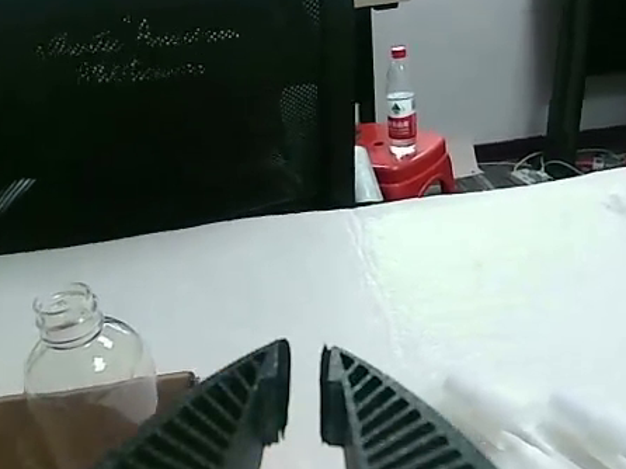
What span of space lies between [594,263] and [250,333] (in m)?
0.26

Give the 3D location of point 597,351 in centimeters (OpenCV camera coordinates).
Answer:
(17.1, 7.1, 38.3)

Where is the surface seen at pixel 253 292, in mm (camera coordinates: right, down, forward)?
(-44, 43, 470)

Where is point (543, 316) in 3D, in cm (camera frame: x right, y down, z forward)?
(15.2, 5.4, 41.8)

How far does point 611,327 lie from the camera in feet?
1.32

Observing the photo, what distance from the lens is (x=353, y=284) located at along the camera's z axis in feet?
1.54

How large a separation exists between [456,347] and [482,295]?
61mm

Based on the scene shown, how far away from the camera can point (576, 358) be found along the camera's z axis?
0.38 metres

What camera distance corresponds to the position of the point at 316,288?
0.47m

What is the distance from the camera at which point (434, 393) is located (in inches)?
14.35

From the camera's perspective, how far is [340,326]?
1.394 ft

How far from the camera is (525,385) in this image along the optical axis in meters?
0.36

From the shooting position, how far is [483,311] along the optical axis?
0.43 m

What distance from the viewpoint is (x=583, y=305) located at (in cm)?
42.7
